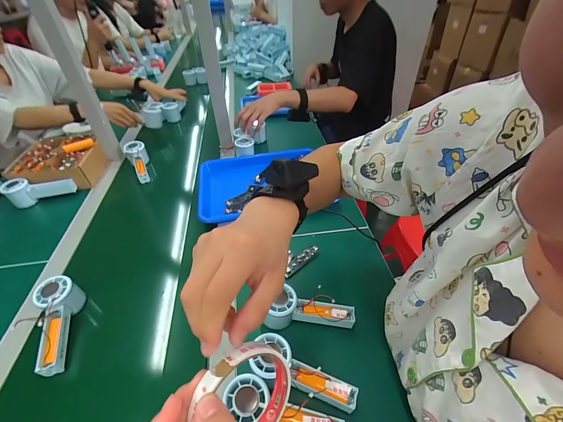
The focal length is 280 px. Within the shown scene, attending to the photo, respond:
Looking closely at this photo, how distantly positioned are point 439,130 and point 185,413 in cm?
33.4

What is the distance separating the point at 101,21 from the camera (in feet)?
3.840

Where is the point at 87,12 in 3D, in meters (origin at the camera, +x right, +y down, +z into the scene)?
(-0.787, -0.807, 1.139)

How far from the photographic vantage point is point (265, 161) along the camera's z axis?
2.670 ft

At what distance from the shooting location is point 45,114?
2.691 ft

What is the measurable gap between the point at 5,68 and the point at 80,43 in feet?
1.281

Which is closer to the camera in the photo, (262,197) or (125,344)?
(262,197)

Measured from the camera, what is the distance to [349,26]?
3.670 feet

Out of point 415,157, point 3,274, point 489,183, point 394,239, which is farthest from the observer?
point 394,239

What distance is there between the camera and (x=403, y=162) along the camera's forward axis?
324 millimetres

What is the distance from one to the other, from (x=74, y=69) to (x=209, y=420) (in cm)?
82.2

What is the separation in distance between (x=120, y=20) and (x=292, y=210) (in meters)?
2.156

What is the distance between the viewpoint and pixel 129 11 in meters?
1.839

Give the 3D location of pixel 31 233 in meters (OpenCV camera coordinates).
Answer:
(-0.655, 0.060, 0.736)

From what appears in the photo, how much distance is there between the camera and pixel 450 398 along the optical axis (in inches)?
10.86

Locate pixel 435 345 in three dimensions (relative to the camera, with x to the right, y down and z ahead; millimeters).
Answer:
(162, 142, 296)

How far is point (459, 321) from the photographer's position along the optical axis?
269 millimetres

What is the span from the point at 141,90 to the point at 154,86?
0.054m

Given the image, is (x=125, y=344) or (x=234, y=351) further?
(x=125, y=344)

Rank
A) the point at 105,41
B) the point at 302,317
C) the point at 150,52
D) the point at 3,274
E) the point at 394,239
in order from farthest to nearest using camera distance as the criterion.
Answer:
the point at 150,52, the point at 105,41, the point at 394,239, the point at 3,274, the point at 302,317

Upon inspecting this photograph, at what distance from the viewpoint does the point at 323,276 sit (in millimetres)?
545

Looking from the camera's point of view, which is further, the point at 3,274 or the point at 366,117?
the point at 366,117
